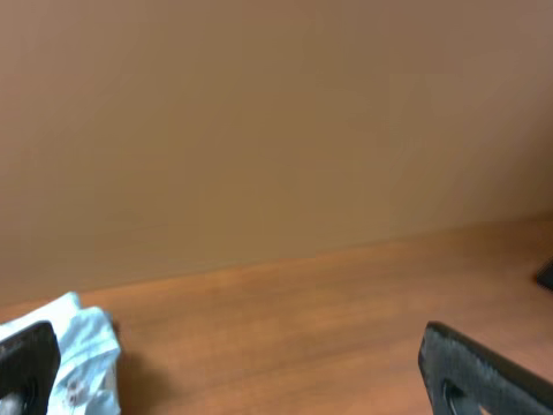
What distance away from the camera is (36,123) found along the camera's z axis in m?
0.459

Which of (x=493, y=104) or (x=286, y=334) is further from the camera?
(x=493, y=104)

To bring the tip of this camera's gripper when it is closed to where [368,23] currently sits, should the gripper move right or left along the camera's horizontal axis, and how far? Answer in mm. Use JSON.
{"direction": "right", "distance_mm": 134}

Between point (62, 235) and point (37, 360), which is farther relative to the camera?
point (62, 235)

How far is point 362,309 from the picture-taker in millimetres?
636

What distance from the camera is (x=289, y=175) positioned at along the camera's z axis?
24.77 inches

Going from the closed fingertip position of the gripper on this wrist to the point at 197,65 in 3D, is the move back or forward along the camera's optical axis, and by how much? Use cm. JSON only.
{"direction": "forward", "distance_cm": 39.0}

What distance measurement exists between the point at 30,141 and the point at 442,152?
66.9cm

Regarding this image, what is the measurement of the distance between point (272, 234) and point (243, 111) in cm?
24.4

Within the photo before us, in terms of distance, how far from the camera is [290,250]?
0.726 meters

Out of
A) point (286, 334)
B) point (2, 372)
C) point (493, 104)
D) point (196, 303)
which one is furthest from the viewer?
point (493, 104)

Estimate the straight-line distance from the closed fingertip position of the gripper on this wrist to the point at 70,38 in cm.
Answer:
46.2

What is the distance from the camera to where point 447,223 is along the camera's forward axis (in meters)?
0.818

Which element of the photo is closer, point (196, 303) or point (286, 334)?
point (286, 334)

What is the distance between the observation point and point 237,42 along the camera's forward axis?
0.485 m

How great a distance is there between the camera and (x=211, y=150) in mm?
559

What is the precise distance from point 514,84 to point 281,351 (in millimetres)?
587

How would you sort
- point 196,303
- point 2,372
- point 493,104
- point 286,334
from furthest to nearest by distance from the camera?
point 493,104 > point 196,303 > point 286,334 > point 2,372

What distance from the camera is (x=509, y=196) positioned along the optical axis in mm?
828

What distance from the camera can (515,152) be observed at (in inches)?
29.93

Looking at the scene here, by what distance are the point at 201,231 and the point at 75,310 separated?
0.833ft

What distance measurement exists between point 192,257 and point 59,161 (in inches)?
10.79

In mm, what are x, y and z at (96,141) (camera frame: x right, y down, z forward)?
(-250, -92, 496)

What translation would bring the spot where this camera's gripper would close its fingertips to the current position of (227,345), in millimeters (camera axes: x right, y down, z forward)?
(-66, 176, 469)

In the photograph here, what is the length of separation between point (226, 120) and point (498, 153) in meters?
0.536

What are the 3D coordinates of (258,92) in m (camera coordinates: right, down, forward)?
(-0.027, -0.163, 0.533)

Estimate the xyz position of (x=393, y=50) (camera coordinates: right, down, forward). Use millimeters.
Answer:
(169, -229, 561)
